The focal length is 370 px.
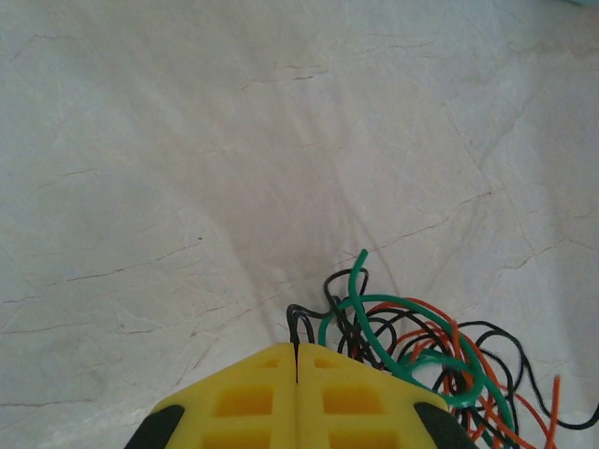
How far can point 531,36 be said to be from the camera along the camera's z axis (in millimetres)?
212

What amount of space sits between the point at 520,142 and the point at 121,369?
234 mm

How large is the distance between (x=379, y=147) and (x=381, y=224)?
3.5 cm

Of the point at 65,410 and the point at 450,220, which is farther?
the point at 450,220

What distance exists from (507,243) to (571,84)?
0.377 feet

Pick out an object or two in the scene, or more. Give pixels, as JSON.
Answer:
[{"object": "black cable", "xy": [293, 323]}, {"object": "green cable", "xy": [360, 309]}, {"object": "orange cable", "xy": [456, 331]}]

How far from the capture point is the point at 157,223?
0.129m

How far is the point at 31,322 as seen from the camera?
114mm

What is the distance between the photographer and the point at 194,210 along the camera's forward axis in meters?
0.134

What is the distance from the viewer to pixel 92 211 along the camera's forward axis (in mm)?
120

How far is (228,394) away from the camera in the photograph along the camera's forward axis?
0.072 meters

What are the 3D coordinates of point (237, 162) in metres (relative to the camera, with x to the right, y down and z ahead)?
(-0.022, -0.024, 0.140)

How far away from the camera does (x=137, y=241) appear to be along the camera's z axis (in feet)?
0.415

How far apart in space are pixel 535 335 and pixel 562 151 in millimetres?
119

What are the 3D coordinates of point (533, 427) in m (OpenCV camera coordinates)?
(0.155, 0.131, 0.236)

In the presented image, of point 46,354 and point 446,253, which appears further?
point 446,253

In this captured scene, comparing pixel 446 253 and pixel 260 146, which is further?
pixel 446 253

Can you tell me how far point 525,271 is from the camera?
223 millimetres
